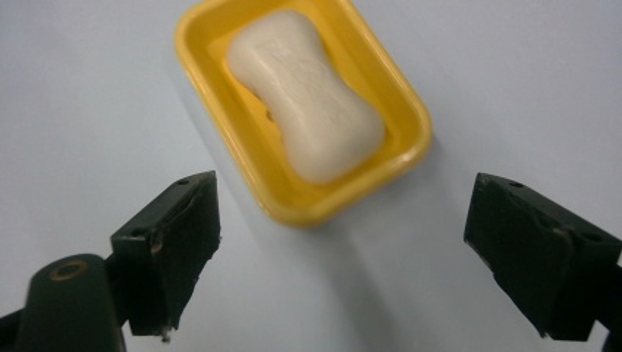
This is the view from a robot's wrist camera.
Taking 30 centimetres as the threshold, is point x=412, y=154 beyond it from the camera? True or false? False.
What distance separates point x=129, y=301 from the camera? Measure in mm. 66 millimetres from the camera.
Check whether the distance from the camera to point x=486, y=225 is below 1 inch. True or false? False.
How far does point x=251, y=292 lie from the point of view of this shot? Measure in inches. 7 inches from the camera.
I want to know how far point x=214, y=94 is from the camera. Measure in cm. It's roughly 16 centimetres from the lens.
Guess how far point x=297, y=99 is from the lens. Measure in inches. About 6 inches from the camera.
